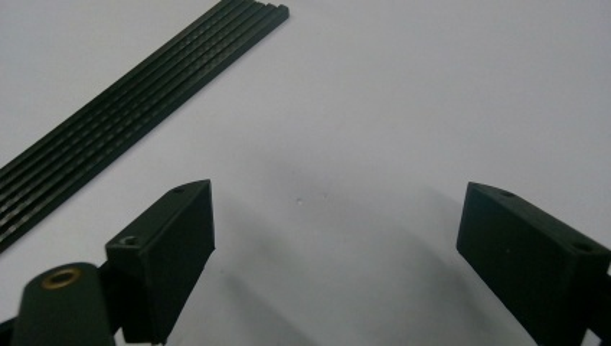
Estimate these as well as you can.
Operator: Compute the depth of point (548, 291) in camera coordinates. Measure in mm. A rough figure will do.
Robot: 63 millimeters
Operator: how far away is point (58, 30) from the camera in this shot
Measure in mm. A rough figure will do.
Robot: 181 millimeters
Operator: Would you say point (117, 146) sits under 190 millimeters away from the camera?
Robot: yes
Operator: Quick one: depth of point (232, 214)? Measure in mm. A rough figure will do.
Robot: 121 millimeters
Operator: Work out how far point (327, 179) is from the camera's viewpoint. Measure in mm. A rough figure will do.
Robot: 127 millimeters
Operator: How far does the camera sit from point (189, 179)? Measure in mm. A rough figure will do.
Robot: 129 millimeters
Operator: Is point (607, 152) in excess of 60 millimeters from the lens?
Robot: yes
